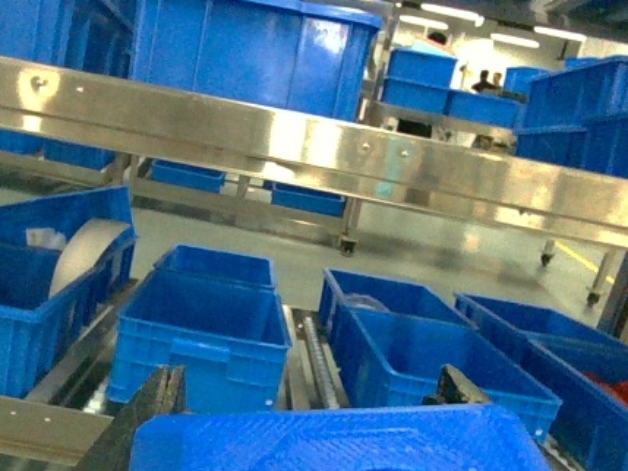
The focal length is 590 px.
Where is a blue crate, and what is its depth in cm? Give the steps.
Position in the image: (239, 347)
Edges: (117, 331), (285, 359)
Apparent span = sqrt((285 - 117)^2 + (359 - 331)^2) = 170 px
Real span ≈ 30.7 cm
Depth = focal length * real span / apparent span = 590 * 30.7 / 170 = 106.5 cm
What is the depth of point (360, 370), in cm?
125.9
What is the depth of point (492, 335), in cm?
167.4
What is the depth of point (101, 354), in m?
1.329
